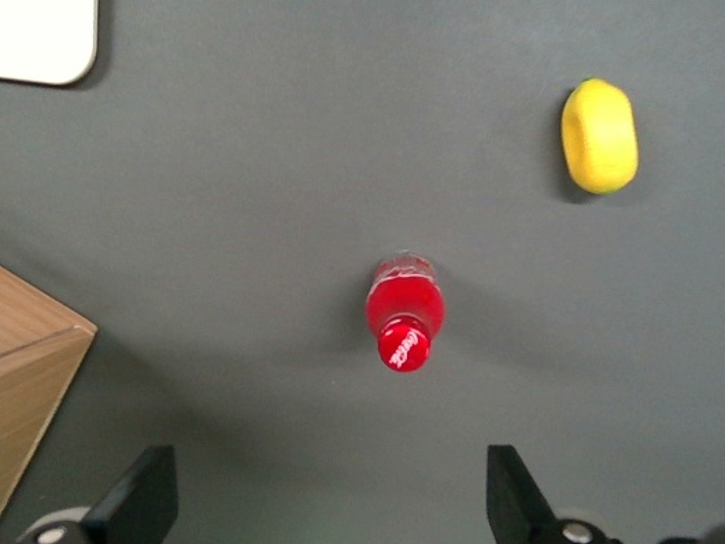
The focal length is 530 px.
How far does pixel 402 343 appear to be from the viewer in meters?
0.268

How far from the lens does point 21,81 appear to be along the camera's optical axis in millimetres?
448

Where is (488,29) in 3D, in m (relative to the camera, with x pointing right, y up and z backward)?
(0.099, 0.192, -0.417)

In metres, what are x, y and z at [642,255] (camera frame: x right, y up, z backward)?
(0.232, 0.014, -0.438)

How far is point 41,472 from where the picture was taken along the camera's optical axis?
508 millimetres

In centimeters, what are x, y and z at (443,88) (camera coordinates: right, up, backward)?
(6.5, 14.8, -42.7)

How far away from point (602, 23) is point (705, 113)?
10.8 cm

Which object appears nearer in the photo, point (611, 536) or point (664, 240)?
point (664, 240)

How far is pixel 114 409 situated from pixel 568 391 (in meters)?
0.415

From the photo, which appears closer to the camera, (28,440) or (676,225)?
(676,225)

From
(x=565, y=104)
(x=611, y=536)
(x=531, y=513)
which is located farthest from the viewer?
(x=611, y=536)

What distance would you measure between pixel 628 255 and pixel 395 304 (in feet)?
0.791

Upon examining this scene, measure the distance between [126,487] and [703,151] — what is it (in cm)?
46.9

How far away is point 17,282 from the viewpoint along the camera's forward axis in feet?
1.523

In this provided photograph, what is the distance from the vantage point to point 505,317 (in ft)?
1.491

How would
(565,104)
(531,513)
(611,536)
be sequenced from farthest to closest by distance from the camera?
(611,536), (565,104), (531,513)

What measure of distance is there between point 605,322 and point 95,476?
494mm

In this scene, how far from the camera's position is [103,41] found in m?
0.438

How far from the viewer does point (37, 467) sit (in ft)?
1.666

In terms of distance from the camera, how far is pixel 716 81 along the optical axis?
41.2 centimetres

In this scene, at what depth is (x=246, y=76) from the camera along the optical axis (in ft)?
1.427

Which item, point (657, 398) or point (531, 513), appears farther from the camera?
point (657, 398)

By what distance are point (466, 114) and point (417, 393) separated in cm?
24.3
